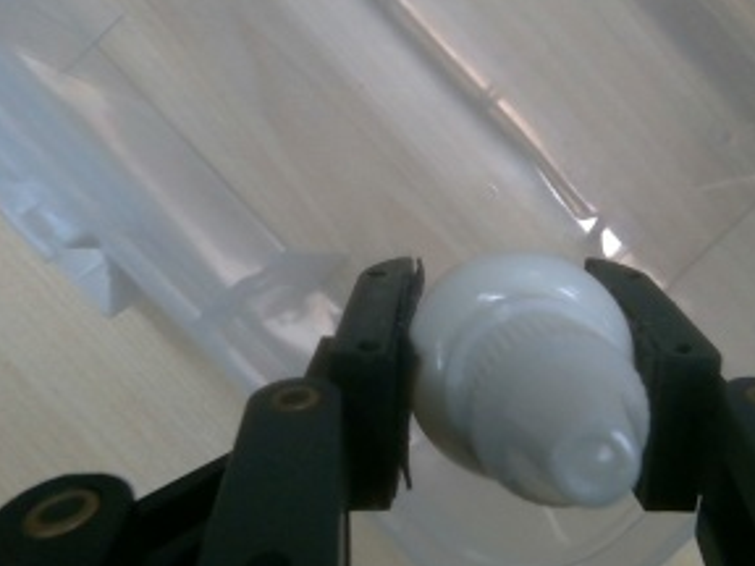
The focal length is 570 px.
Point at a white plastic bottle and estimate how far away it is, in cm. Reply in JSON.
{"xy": [525, 376], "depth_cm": 6.7}
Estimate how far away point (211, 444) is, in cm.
21.5
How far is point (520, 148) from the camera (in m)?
0.211
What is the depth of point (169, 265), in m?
0.125
